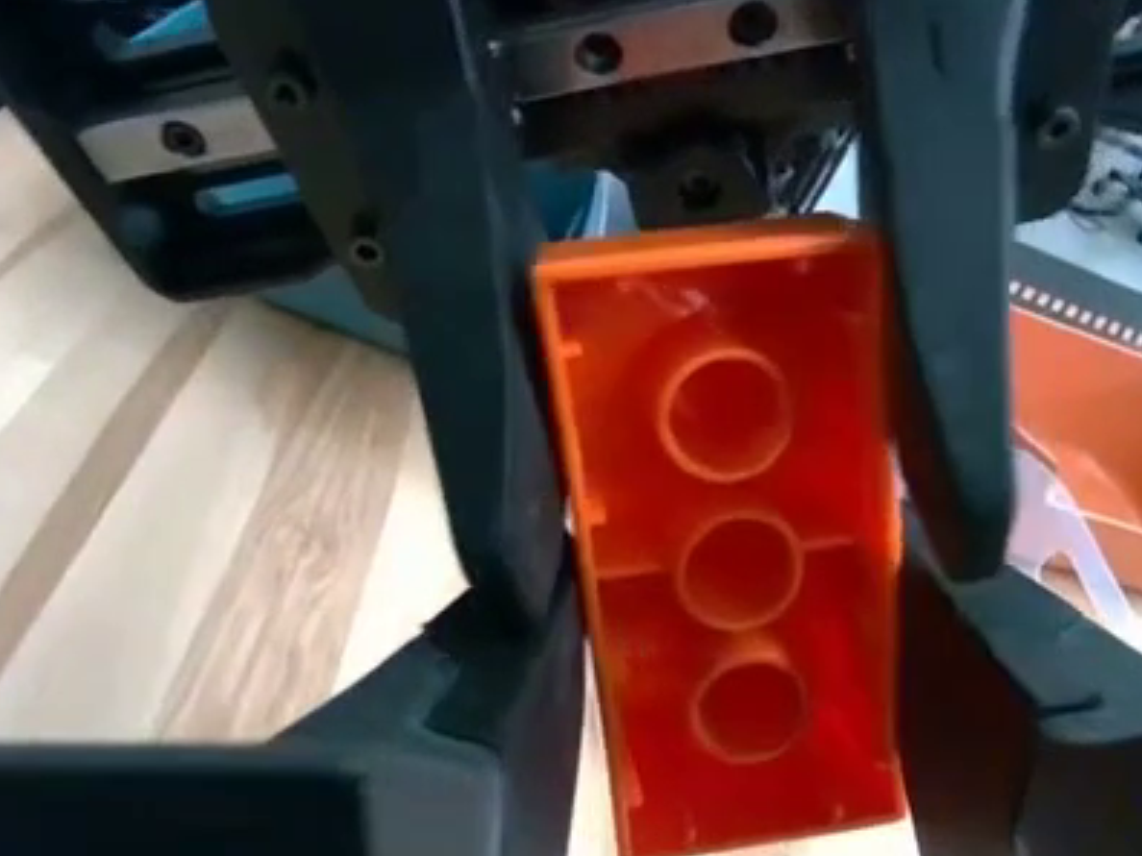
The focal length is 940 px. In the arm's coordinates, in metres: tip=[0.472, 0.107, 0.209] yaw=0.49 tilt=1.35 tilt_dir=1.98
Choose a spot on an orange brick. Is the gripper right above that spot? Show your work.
Orange brick: at (725, 551)
Spot straight below the gripper: (701, 556)
Error right in the picture ≈ -0.003 m
Error up in the picture ≈ -0.013 m
Picture right, in the arm's axes = (cos(yaw), sin(yaw)) = (cos(0.49), sin(0.49)) = (0.882, 0.471)
Picture up, in the arm's axes = (-sin(yaw), cos(yaw)) = (-0.471, 0.882)
Move = error right · picture right + error up · picture up = -0.003 · (0.882, 0.471) + (-0.013) · (-0.471, 0.882) = (0.003, -0.013) m
New position = tip + move = (0.472, 0.107) + (0.003, -0.013) = (0.475, 0.094) m
Length of the move = √(0.003² + (-0.013)²) = 0.013 m
Lined up (within 0.02 m)? 0.013 < 0.02, so yes
